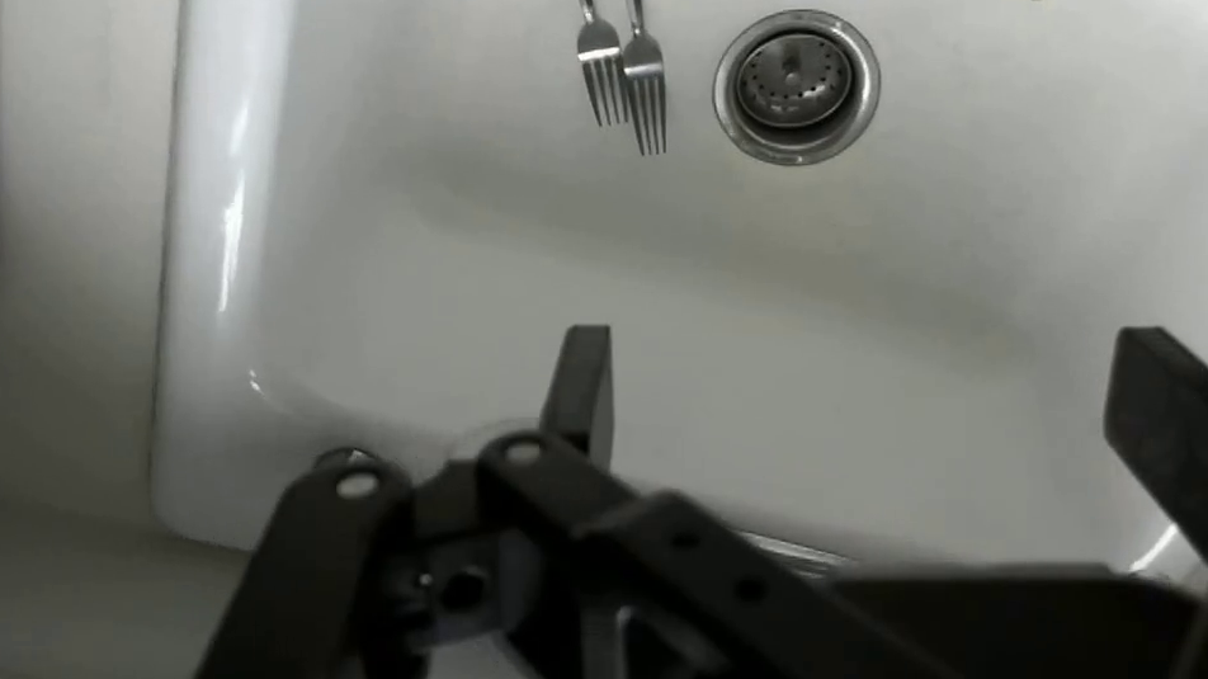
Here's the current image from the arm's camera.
Does the drain seen at (797,75) measure wider than 2.5 in across?
Yes.
Work out how far the drain seen at (797,75) is from the camera's viewpoint.
~25.1 in.
